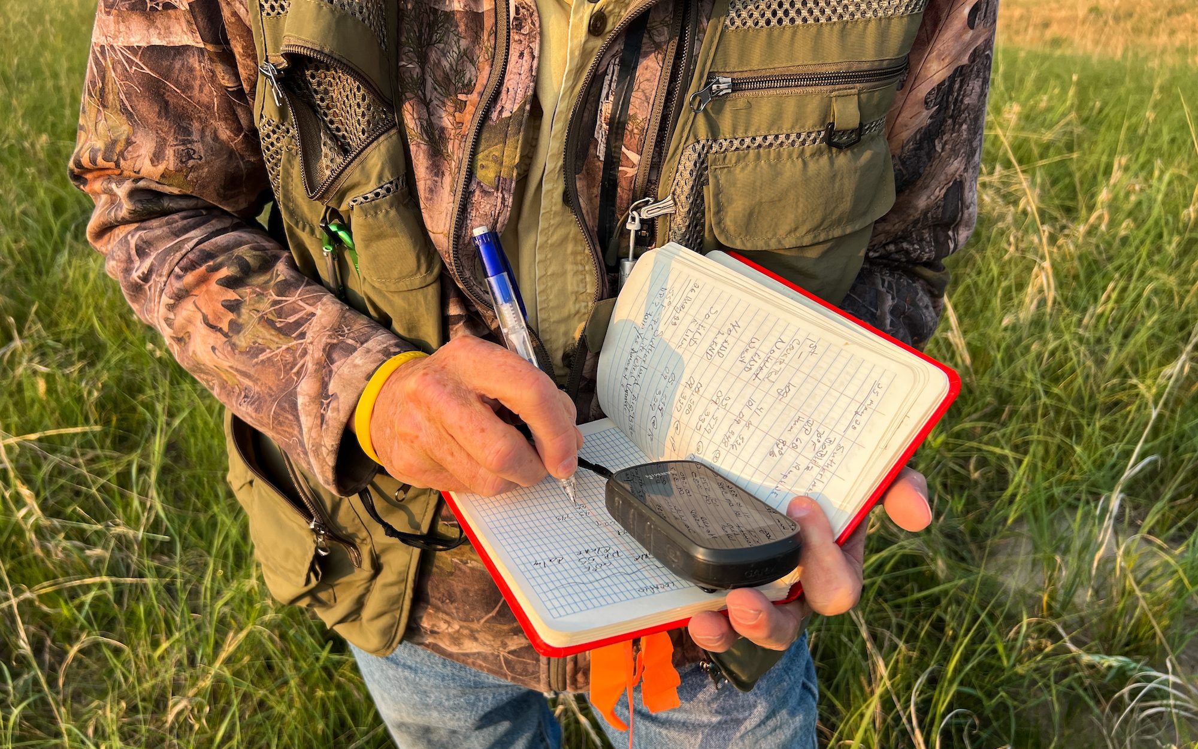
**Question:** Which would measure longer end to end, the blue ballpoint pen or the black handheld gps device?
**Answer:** the blue ballpoint pen

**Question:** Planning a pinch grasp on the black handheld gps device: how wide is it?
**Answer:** around 4.7 centimeters

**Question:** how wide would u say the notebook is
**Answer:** around 15.6 centimeters

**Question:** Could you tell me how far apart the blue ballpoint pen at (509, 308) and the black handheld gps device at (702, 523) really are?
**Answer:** around 15.2 centimeters

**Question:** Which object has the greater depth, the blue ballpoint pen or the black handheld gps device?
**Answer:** the blue ballpoint pen

